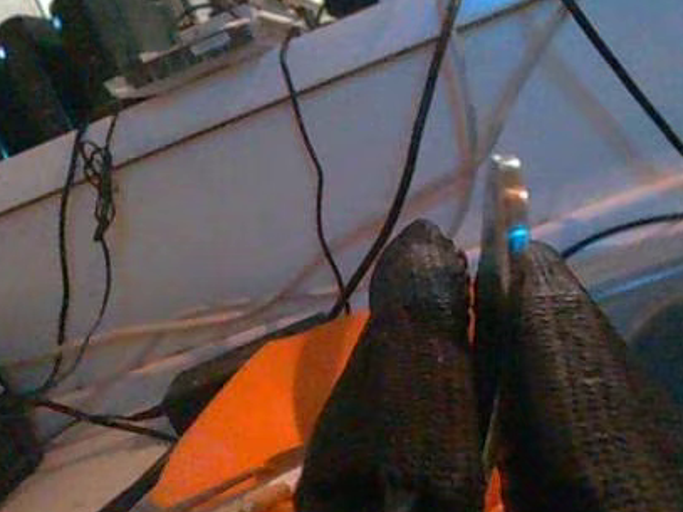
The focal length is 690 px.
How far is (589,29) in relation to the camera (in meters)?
0.38

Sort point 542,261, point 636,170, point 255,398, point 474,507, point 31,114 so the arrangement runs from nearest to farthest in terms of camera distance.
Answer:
point 474,507, point 542,261, point 255,398, point 636,170, point 31,114

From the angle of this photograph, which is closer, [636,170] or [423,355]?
[423,355]

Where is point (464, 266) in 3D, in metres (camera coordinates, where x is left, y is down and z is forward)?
(-0.016, 0.001, 0.090)

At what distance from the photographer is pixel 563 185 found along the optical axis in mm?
472

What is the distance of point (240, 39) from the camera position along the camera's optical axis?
1.431 feet

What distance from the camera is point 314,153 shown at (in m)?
0.48

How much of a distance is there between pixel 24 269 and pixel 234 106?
0.22 meters

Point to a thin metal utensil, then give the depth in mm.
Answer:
(505, 212), 81 mm

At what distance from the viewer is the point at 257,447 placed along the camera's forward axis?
0.36 meters

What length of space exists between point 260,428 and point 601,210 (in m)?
0.28

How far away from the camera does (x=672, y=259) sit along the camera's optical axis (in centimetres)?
43.5

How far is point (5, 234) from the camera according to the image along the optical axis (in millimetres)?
556

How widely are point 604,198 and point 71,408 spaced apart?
43.7 centimetres

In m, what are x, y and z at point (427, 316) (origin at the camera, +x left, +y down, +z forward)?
(-0.009, 0.007, 0.075)

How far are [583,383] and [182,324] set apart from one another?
50.0 cm

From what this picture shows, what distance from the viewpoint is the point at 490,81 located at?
1.480 ft

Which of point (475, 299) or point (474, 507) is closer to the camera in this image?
point (474, 507)
